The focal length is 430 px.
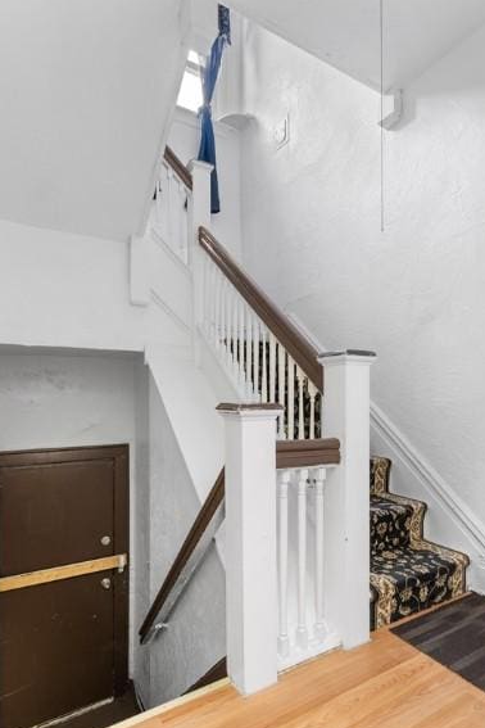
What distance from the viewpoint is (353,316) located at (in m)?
2.99

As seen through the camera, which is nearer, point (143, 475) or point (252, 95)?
point (143, 475)

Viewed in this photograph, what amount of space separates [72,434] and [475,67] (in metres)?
3.26

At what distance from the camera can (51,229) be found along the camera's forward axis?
260 centimetres

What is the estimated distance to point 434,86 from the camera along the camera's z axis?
248 cm

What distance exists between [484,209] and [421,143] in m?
0.63

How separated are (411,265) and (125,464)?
248 cm

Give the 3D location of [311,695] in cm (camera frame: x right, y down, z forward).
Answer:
(23, 113, 137)

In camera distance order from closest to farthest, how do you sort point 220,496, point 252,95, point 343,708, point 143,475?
point 343,708 → point 220,496 → point 143,475 → point 252,95

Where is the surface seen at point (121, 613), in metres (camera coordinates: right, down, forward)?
(-0.95, 1.97, 3.26)

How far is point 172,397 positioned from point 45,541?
1461mm

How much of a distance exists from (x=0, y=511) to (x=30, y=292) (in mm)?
1521

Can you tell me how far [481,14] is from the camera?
222cm

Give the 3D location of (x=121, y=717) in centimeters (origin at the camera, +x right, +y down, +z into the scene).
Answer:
(-92, 269, 307)

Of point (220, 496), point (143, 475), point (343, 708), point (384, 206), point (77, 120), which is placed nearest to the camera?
point (343, 708)

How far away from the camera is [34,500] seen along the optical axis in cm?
301

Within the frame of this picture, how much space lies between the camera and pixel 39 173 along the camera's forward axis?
2.36 metres

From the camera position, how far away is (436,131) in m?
2.46

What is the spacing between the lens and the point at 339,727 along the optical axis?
4.02 feet

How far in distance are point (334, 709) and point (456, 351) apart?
5.73 ft

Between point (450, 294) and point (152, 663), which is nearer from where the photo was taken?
point (450, 294)

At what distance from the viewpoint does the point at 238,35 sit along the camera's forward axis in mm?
4697

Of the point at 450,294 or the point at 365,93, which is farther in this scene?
the point at 365,93
